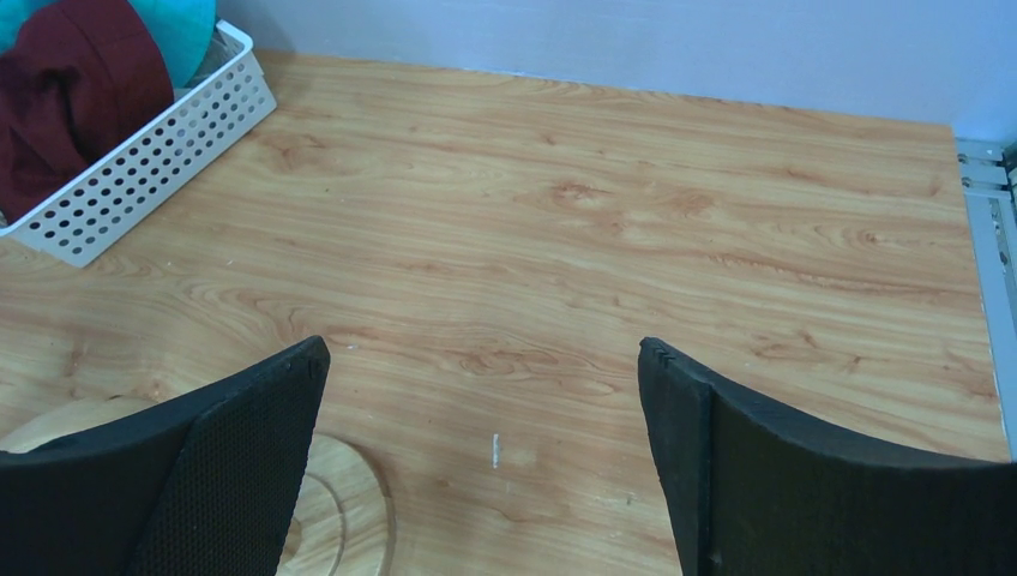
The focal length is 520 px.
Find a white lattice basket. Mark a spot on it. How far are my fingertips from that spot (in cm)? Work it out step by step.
Where the fingertips would meet: at (482, 352), depth: about 14.9 cm
White lattice basket: at (90, 213), depth: about 48.7 cm
Forward = object depth - fingertip depth = 48.7 - 14.9 = 33.8 cm
Right of the fingertips: about -38.9 cm
Down from the fingertips: about -8.8 cm
Distance = sqrt(forward^2 + right^2 + down^2) = sqrt(33.8^2 + (-38.9)^2 + (-8.8)^2) = 52.3 cm
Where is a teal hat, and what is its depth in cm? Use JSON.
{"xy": [178, 42], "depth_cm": 51.8}
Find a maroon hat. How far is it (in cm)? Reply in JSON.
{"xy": [86, 89], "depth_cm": 44.7}
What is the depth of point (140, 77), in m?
0.468
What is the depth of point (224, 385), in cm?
10.4
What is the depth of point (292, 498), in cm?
12.3
